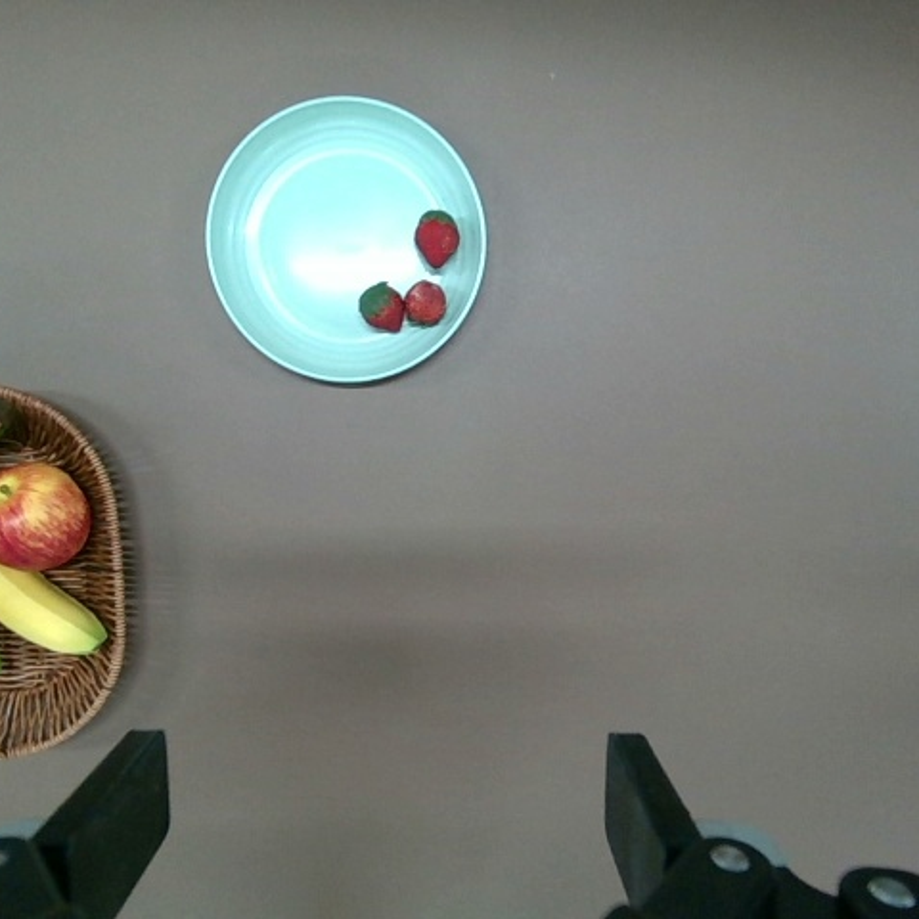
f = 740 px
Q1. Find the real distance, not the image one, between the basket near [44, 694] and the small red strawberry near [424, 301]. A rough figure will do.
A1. 41 cm

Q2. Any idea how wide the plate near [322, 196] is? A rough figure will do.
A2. 20 cm

